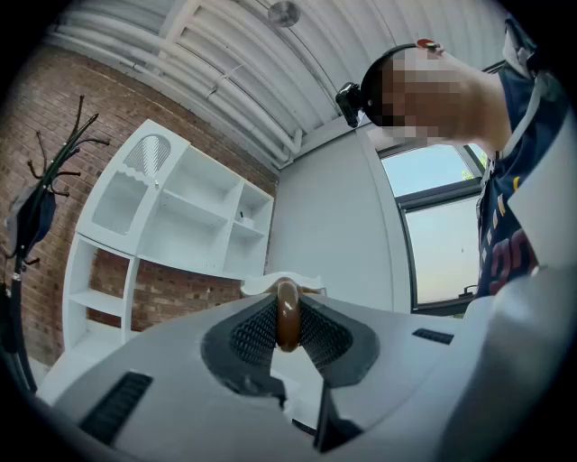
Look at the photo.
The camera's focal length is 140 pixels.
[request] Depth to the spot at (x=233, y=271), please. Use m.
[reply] Approx. 0.969 meters
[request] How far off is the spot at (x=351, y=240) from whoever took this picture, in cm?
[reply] Approx. 89.6 centimeters
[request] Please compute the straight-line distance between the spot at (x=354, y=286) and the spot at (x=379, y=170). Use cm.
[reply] Approx. 87.4 centimeters
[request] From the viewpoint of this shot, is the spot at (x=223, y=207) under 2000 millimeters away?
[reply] Yes
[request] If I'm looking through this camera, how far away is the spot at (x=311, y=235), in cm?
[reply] Approx. 111.8 centimeters
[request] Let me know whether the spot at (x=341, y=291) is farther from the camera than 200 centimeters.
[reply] No
